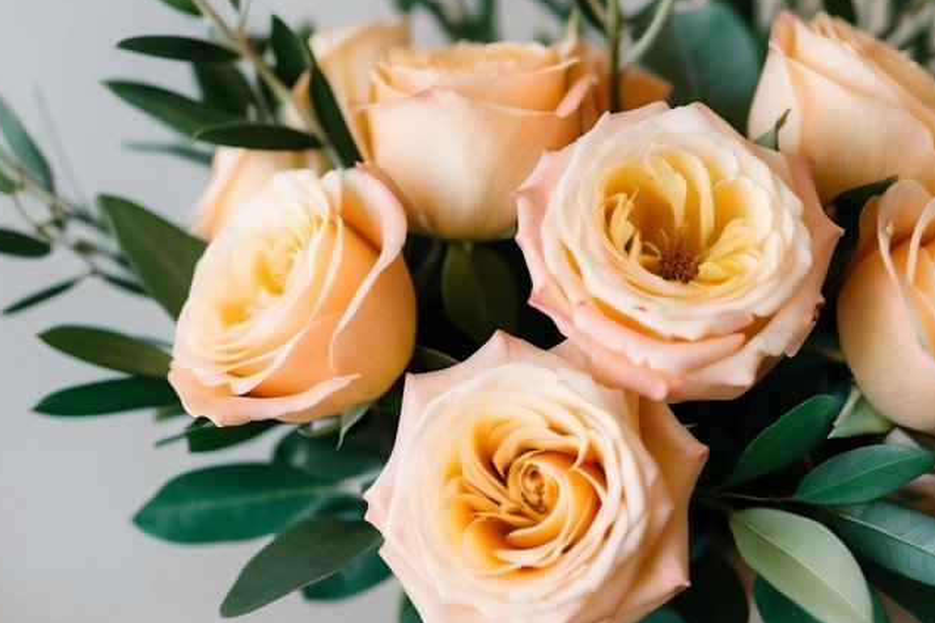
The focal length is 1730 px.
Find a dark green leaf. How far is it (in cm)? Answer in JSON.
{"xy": [230, 502], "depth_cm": 52.5}
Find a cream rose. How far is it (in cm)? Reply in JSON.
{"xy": [535, 507], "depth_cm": 43.1}
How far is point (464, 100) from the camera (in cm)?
46.3
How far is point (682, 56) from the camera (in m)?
0.537
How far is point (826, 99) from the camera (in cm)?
46.8
